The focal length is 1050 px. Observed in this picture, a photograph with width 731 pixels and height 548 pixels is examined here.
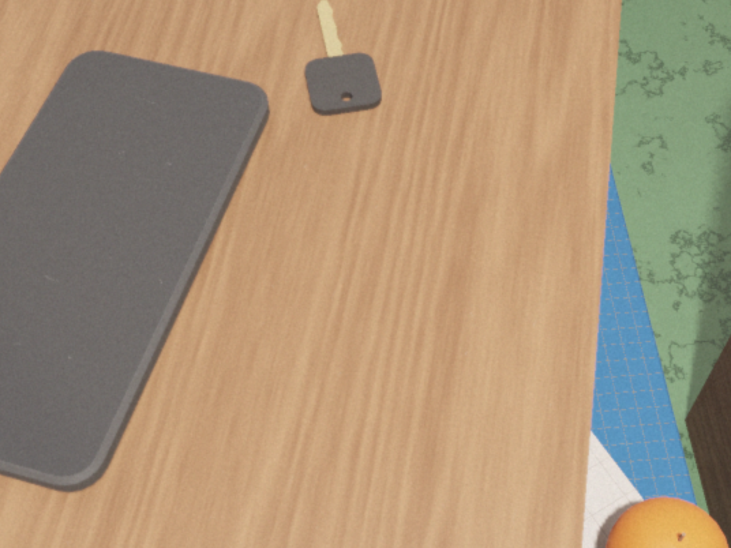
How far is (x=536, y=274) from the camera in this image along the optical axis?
12.77 inches

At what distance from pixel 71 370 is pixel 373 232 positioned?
0.101 meters

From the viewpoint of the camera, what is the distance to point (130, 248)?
1.060ft

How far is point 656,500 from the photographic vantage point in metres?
0.665

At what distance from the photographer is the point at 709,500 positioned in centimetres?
143.7

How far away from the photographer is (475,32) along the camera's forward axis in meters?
0.382

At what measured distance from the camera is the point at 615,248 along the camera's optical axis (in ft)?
2.764

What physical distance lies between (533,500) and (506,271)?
0.245ft

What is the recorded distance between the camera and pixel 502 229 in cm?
33.4

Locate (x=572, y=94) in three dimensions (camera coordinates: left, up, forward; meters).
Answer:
(-0.072, 0.062, 0.365)

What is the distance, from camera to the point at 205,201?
1.090 feet

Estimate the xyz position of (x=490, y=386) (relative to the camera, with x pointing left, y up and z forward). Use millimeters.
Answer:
(-36, -33, 304)

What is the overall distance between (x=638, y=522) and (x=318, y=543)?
1.389 ft
